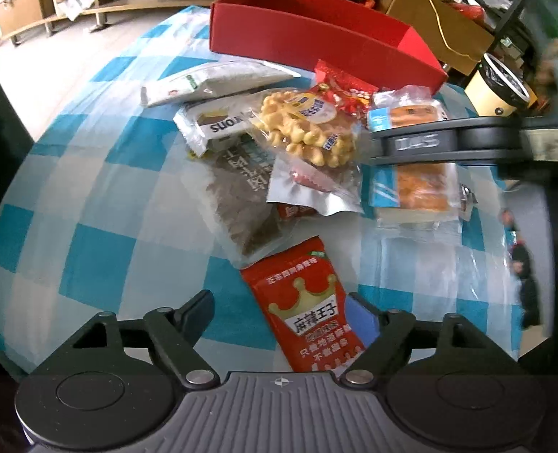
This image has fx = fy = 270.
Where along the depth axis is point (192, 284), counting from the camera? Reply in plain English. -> Approximately 171mm.
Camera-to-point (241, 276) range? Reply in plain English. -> 180mm or so.
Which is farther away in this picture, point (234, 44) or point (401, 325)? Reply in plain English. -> Point (234, 44) is farther.
